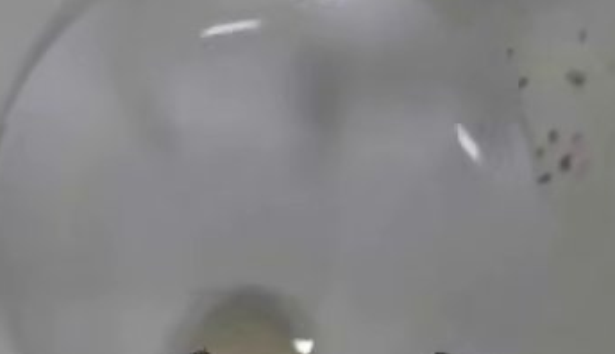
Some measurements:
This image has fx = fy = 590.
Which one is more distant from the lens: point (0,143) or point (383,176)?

Point (383,176).

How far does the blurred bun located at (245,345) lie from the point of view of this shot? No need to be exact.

34 centimeters.

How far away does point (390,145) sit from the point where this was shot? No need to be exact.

37 centimeters.

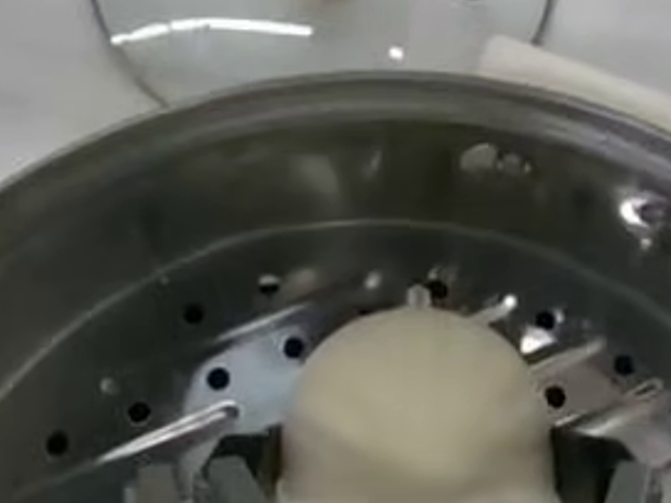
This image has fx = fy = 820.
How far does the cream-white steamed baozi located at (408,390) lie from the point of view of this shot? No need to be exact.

23 centimeters.

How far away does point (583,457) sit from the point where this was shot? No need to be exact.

21 centimeters.

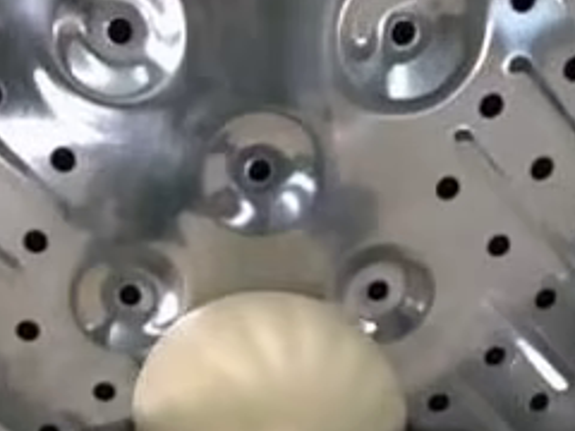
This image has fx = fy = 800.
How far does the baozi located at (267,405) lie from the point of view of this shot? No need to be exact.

23 centimeters.

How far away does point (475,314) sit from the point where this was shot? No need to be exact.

24 centimeters.

